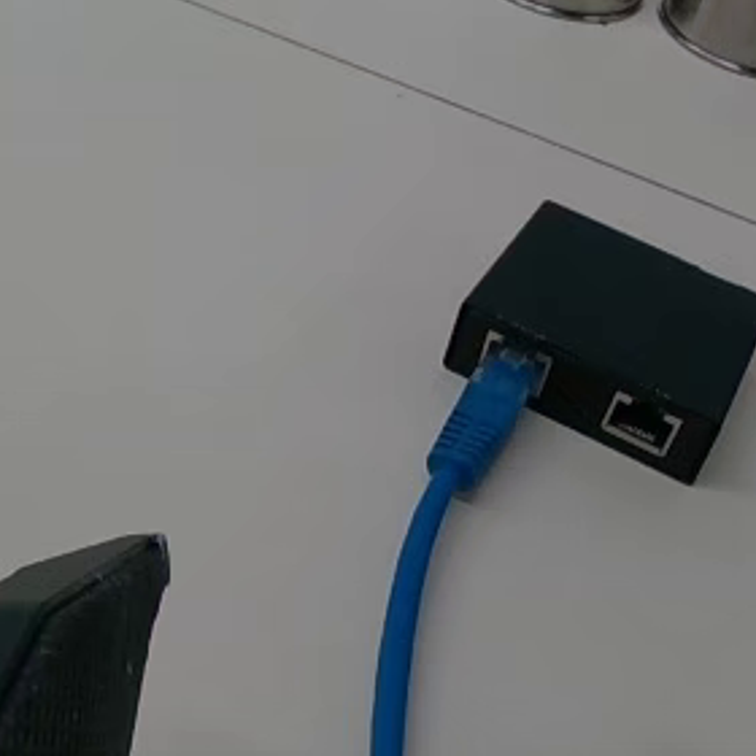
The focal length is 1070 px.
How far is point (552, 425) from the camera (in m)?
0.216
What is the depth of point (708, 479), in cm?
21.5
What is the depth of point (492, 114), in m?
0.301
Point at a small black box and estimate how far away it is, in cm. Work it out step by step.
Position in the image: (649, 341)
Opposite edges: (484, 279), (732, 393)
Apparent size = √((732 - 484)² + (393 - 279)²) = 273 px
Physical size ≈ 5.3 cm
Distance from the camera = focal length × physical size / apparent size = 1070 × 5.3 / 273 = 20.8 cm
